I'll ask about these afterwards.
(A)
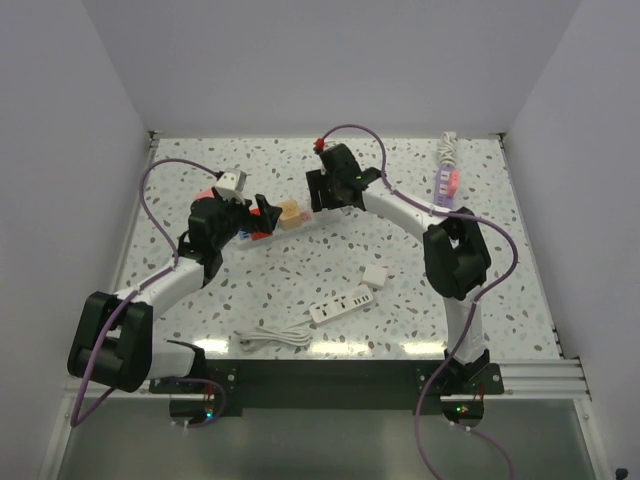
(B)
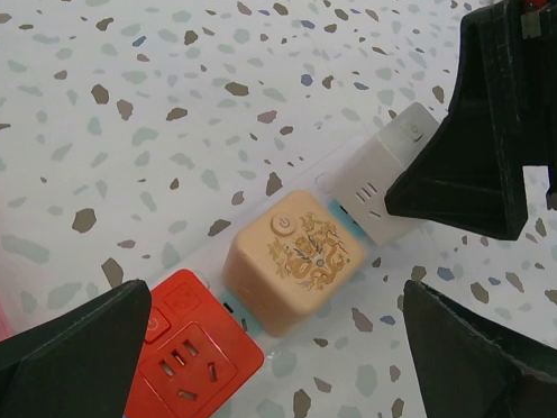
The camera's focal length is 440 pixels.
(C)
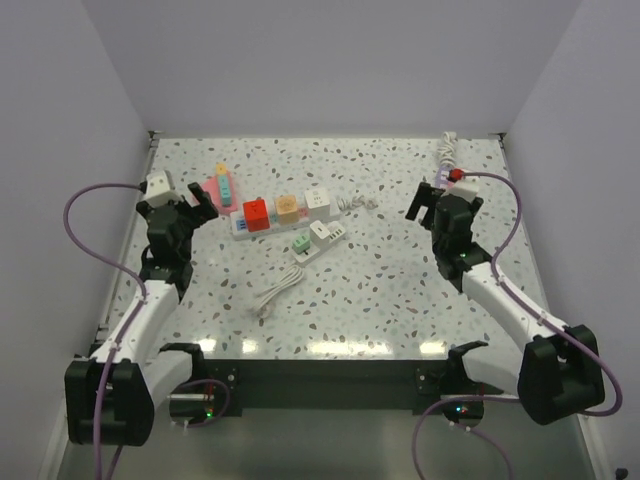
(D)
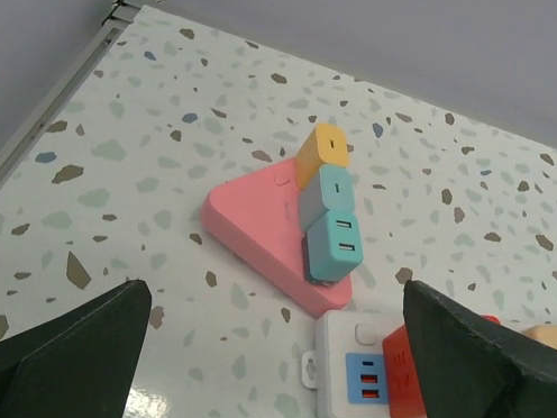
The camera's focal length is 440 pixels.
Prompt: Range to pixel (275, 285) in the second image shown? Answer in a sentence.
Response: Measured from the camera, pixel (275, 285) in the second image shown is 21.7 cm away.

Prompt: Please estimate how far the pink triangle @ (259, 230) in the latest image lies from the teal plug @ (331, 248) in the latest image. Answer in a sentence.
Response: Measured point to point, the pink triangle @ (259, 230) in the latest image and the teal plug @ (331, 248) in the latest image are 6.4 cm apart.

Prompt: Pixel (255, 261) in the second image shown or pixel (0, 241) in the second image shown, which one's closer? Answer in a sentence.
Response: Between pixel (0, 241) in the second image shown and pixel (255, 261) in the second image shown, the one closer to the camera is pixel (255, 261) in the second image shown.

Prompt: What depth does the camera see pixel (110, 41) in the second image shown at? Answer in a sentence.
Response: In camera coordinates, pixel (110, 41) in the second image shown has a depth of 38.5 cm.

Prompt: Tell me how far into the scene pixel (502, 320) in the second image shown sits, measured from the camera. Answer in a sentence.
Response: Pixel (502, 320) in the second image shown sits 34.2 cm from the camera.

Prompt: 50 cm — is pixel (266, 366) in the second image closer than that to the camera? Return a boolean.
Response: true

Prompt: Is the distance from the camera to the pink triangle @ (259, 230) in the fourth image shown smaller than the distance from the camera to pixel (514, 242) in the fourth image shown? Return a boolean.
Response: true

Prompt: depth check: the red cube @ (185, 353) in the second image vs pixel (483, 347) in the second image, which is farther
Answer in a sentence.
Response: Between the red cube @ (185, 353) in the second image and pixel (483, 347) in the second image, the greater distance from the camera belongs to the red cube @ (185, 353) in the second image.

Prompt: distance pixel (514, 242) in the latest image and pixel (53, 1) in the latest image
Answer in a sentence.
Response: A string stretched from pixel (514, 242) in the latest image to pixel (53, 1) in the latest image would measure 50.7 cm.

